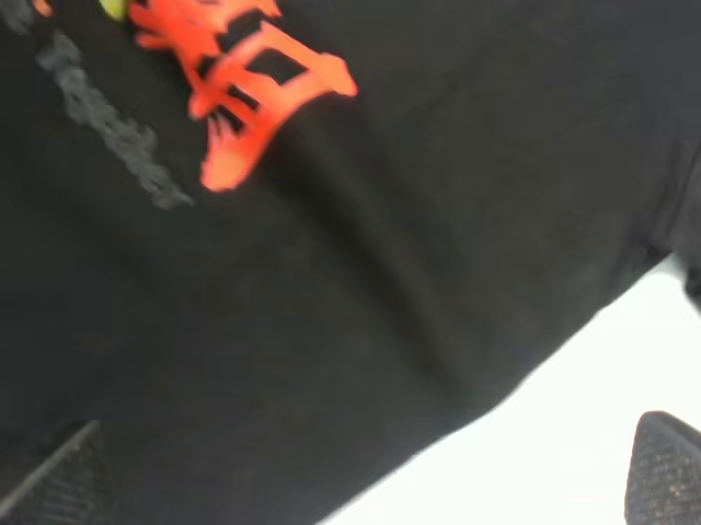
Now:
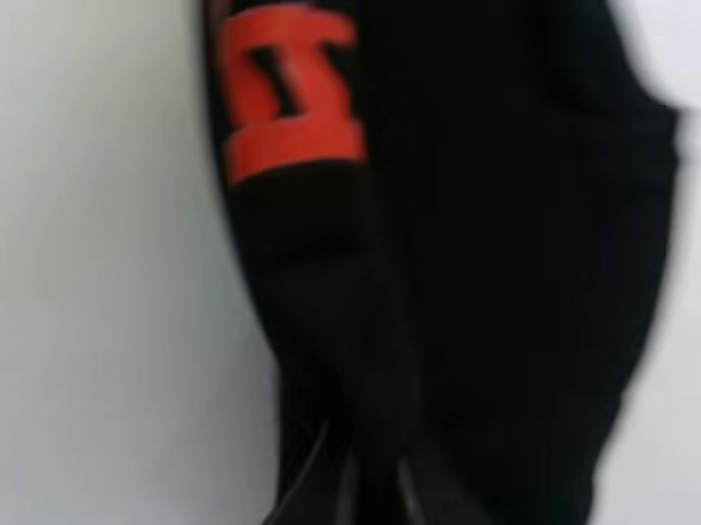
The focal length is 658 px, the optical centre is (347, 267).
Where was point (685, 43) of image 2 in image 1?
out of view
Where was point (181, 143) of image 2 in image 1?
out of view
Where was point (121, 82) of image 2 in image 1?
out of view
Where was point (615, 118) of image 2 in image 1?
out of view
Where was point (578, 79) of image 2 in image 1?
out of view
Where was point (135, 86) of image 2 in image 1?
out of view
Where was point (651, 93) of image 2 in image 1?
out of view
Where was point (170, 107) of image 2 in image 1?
out of view
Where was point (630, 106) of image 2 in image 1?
out of view
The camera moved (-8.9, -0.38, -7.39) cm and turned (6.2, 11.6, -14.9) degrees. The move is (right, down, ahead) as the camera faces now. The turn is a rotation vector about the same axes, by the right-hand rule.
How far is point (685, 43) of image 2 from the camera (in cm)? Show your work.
Match in image 1: out of view, so can't triangulate
Estimated depth ≈ 30.1 cm
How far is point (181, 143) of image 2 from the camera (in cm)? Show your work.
Match in image 1: out of view, so can't triangulate
Estimated depth ≈ 26.8 cm
